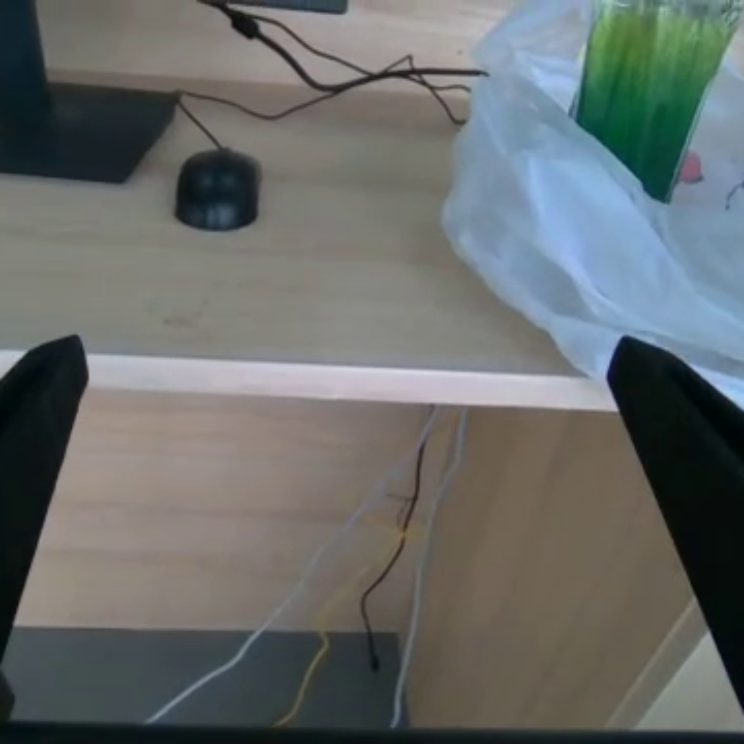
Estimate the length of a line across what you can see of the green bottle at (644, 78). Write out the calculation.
True span ~ 5.8 cm
Edge pixels: (583, 54), (700, 100)
Apparent span = sqrt((700 - 583)**2 + (100 - 54)**2) = 126 px
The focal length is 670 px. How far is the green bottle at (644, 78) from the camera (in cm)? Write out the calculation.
Distance from the camera = focal length * true span / apparent span = 670 * 5.8 / 126 = 30.8 cm
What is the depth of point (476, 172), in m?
0.334
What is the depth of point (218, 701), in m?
1.074
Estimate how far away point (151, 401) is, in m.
0.877
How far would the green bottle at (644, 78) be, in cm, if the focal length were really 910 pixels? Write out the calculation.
Distance from the camera = focal length * true span / apparent span = 910 * 5.8 / 126 = 41.9 cm
